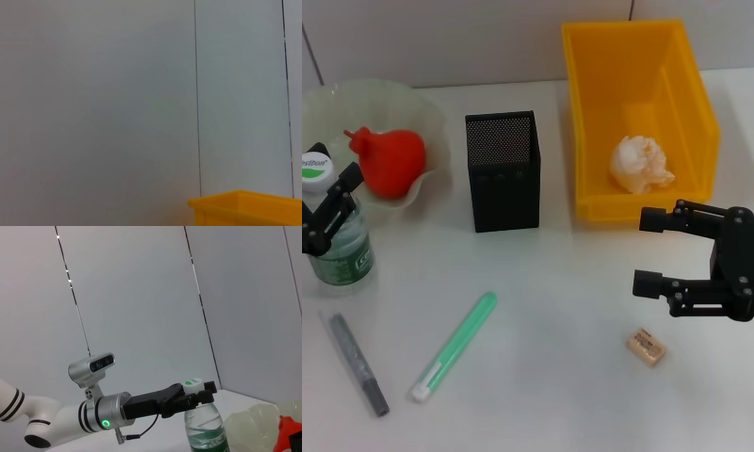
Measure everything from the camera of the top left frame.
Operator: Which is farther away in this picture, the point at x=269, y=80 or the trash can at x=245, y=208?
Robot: The point at x=269, y=80
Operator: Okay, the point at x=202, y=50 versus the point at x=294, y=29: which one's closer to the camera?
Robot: The point at x=202, y=50
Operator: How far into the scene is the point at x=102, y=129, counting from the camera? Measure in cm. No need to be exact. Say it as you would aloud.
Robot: Forty-six centimetres
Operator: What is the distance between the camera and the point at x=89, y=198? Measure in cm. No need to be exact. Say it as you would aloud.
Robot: Forty-four centimetres
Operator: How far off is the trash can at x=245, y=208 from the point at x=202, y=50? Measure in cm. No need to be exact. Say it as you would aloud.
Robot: Thirty-three centimetres
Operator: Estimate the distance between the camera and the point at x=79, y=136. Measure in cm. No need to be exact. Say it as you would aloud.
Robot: Forty-three centimetres
